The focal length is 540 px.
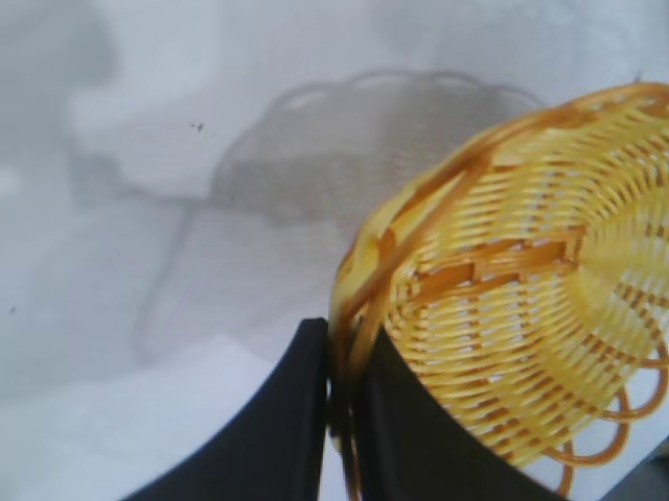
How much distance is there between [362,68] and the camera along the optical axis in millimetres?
208

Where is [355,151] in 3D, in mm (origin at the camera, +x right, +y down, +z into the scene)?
(6, -34, 218)

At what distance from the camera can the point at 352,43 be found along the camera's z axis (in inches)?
8.03

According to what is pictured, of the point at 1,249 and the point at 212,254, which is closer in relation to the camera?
the point at 1,249

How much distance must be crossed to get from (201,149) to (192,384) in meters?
0.09

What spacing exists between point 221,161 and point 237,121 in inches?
0.61

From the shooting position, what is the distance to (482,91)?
0.23m

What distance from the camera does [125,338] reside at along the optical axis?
0.20 m

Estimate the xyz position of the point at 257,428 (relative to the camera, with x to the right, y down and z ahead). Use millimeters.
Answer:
(-12, 28, 78)

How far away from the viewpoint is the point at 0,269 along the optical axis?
0.584ft

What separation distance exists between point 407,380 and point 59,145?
0.464 feet

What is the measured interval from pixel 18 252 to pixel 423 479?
0.16m

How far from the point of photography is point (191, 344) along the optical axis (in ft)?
0.69

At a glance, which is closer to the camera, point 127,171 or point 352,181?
point 127,171

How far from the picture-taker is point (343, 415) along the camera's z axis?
111mm

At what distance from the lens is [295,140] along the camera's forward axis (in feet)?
0.68

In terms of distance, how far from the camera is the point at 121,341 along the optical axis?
0.658 feet

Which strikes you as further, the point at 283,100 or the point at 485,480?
the point at 283,100

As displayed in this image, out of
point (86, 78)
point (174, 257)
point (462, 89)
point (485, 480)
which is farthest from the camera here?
point (462, 89)

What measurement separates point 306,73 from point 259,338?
0.352 ft

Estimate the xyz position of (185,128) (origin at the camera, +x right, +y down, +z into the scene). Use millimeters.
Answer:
(-54, -38, 189)

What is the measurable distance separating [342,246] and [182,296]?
67mm

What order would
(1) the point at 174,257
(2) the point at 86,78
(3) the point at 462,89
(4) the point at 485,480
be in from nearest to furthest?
(4) the point at 485,480
(2) the point at 86,78
(1) the point at 174,257
(3) the point at 462,89
